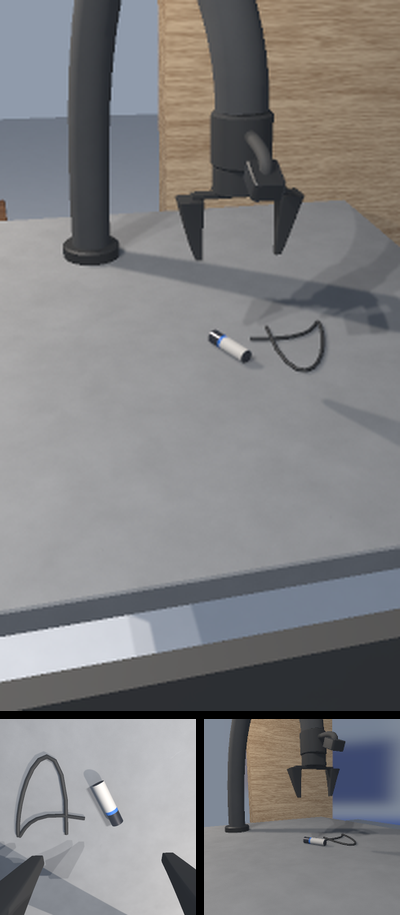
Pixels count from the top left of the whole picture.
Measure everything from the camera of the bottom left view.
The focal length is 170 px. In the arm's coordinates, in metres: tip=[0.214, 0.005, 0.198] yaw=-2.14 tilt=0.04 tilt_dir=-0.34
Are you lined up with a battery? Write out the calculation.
Battery: pixel (107, 803)
Where the gripper would land: (103, 807)
Error right in the picture ≈ 0.006 m
Error up in the picture ≈ 0.009 m
Picture right, in the arm's axes = (cos(yaw), sin(yaw)) = (cos(-2.14), sin(-2.14)) = (-0.539, -0.842)
Picture up, in the arm's axes = (-sin(yaw), cos(yaw)) = (0.842, -0.539)
Move = error right · picture right + error up · picture up = 0.006 · (-0.539, -0.842) + 0.009 · (0.842, -0.539) = (0.004, -0.010) m
Goal = tip + move = (0.214, 0.005) + (0.004, -0.010) = (0.218, -0.005) m
Distance to move = √(0.004² + (-0.010)²) = 0.011 m
Lined up (within 0.02 m)? 0.011 < 0.02, so yes
